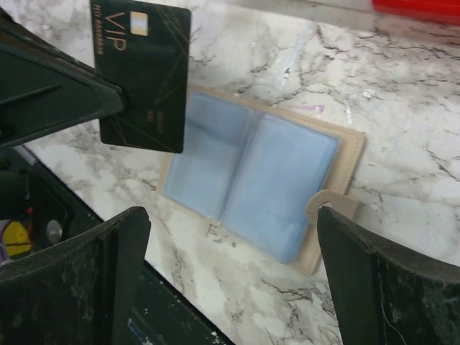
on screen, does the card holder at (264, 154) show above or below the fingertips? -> above
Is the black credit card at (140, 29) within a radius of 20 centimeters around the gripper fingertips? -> yes
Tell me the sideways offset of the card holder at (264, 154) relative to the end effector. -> 0.9 inches to the right
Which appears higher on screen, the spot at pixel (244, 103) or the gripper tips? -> the spot at pixel (244, 103)
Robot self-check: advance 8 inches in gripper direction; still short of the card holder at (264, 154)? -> no
